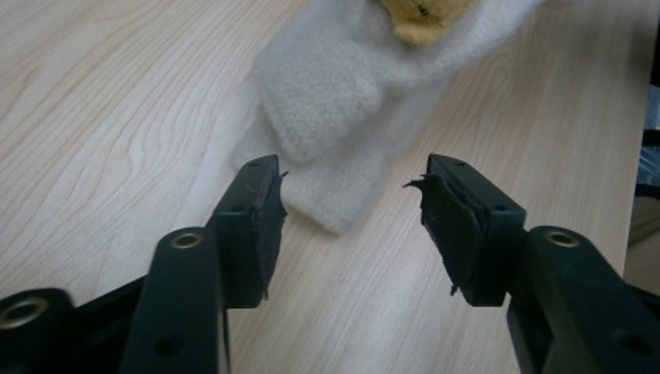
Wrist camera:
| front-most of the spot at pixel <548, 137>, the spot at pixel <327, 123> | spot at pixel <327, 123> |
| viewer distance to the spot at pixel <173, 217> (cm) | 17.0 |
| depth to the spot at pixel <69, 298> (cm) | 5.9 |
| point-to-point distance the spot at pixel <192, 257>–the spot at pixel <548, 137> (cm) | 24.9 |
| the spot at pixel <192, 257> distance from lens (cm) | 6.9 |
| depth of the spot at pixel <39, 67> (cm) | 18.6 |
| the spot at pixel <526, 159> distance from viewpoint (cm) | 22.3 |
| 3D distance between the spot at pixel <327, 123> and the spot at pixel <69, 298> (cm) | 10.9 |
